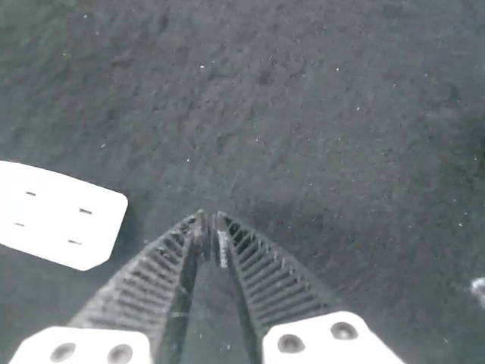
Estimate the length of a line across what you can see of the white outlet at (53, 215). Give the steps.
True size: about 3.2 cm
Opposite edges: (40, 257), (66, 175)
Apparent size = sqrt((66 - 40)^2 + (257 - 175)^2) = 86 px
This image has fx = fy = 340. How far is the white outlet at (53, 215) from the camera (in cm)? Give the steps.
Depth = focal length * true size / apparent size = 340 * 3.2 / 86 = 12.7 cm
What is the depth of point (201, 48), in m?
0.149
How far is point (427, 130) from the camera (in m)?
0.149
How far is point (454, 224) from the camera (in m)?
0.147
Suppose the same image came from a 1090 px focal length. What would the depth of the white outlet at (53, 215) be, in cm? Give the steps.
Depth = focal length * true size / apparent size = 1090 * 3.2 / 86 = 40.6 cm
